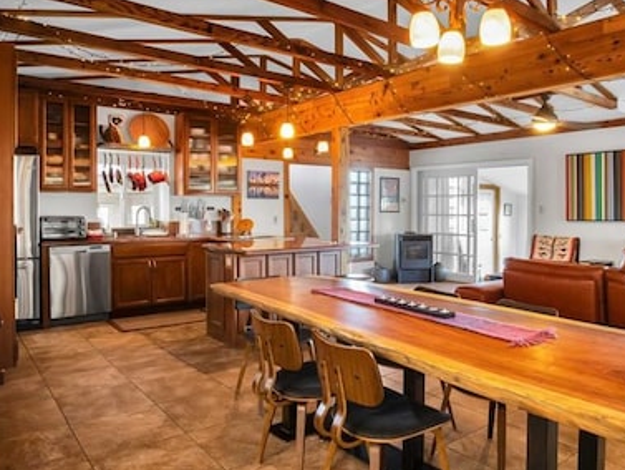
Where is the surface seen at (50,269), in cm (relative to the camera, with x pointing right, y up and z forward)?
(-274, -36, 573)

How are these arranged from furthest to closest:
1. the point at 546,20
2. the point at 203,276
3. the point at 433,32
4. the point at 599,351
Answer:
the point at 203,276 → the point at 546,20 → the point at 433,32 → the point at 599,351

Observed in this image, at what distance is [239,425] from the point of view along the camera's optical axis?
3.20 meters

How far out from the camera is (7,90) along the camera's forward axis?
4118 millimetres

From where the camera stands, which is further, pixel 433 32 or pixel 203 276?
pixel 203 276

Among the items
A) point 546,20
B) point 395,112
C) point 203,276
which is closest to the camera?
point 546,20

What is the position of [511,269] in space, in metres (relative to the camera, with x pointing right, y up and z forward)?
(1.71, -0.29, 4.29)

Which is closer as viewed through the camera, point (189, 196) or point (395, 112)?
point (395, 112)

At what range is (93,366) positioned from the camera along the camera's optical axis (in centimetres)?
445

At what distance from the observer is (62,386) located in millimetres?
3983

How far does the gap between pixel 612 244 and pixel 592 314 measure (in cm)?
364

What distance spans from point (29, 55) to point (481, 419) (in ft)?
15.9

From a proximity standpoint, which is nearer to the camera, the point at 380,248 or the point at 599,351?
the point at 599,351

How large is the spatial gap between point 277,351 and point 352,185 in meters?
6.73

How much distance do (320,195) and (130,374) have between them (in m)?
5.21

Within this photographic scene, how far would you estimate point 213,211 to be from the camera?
7.35 metres

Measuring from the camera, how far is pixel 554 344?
193 cm

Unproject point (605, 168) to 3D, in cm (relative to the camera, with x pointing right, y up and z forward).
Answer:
(407, 92, 679)

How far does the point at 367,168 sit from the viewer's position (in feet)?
30.0

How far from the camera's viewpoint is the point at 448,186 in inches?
355

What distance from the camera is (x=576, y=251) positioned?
6792 mm

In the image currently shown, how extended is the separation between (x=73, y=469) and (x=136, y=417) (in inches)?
25.1

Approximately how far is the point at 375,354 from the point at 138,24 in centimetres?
370
